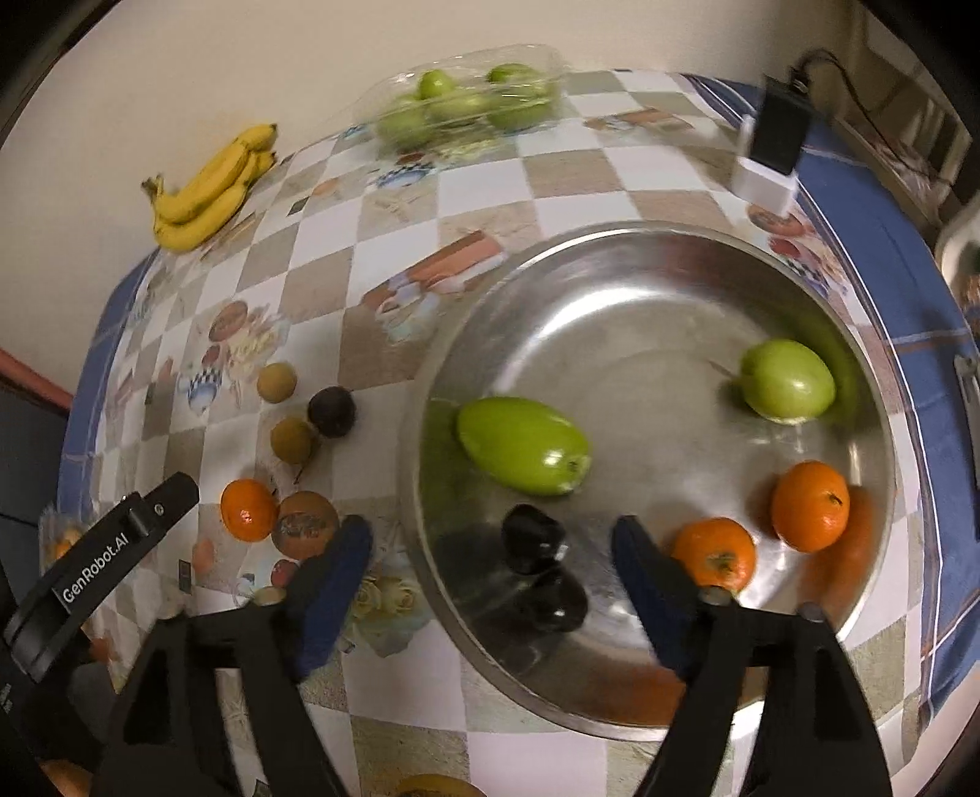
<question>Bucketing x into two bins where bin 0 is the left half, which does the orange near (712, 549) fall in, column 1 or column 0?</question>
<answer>column 1</answer>
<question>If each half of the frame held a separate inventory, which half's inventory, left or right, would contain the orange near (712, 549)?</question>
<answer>right</answer>
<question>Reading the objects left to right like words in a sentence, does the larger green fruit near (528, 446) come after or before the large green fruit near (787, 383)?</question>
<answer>before</answer>
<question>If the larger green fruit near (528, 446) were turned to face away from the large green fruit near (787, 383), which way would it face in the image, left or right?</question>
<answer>left</answer>
